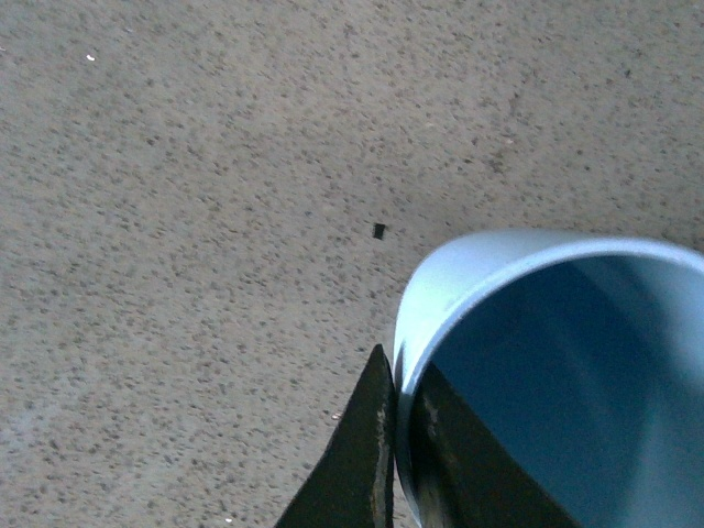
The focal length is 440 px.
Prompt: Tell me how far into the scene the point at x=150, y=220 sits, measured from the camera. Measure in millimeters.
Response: 211 mm

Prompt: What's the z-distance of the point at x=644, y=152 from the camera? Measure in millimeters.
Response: 201 mm

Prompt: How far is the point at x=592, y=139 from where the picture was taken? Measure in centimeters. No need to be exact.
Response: 20 cm

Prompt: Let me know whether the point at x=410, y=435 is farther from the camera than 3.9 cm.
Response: yes

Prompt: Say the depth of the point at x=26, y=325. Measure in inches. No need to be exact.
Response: 8 in

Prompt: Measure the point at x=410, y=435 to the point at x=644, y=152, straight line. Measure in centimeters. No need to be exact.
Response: 19 cm

